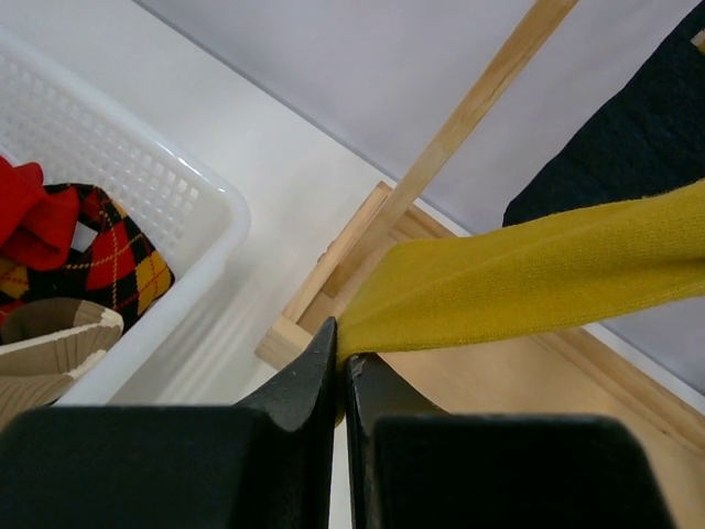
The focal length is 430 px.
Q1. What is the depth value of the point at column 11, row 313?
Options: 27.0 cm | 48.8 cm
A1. 27.0 cm

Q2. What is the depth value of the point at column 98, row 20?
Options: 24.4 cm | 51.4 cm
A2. 51.4 cm

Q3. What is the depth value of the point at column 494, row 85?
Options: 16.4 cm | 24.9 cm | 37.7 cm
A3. 24.9 cm

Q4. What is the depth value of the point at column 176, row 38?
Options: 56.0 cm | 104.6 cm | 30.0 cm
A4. 56.0 cm

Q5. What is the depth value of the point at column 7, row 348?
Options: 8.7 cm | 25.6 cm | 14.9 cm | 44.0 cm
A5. 25.6 cm

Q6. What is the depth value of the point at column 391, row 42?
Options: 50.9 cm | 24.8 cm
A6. 50.9 cm

